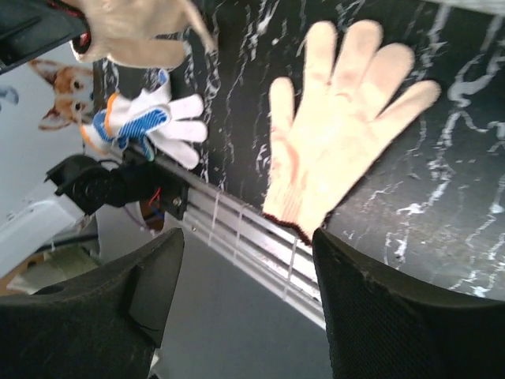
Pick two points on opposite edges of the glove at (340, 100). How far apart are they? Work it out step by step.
Actual size: about 17.2 cm
Edge pixels: (270, 180), (390, 44)
Size in the image = sqrt((390 - 270)^2 + (180 - 44)^2) = 181 px
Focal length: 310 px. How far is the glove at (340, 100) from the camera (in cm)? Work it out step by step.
Distance = focal length * actual size / size in the image = 310 * 17.2 / 181 = 29.5 cm
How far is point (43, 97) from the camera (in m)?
0.650
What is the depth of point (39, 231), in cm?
41.4
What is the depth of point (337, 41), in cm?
28.6
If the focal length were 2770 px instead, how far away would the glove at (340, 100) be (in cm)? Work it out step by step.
Distance = focal length * actual size / size in the image = 2770 * 17.2 / 181 = 263.2 cm
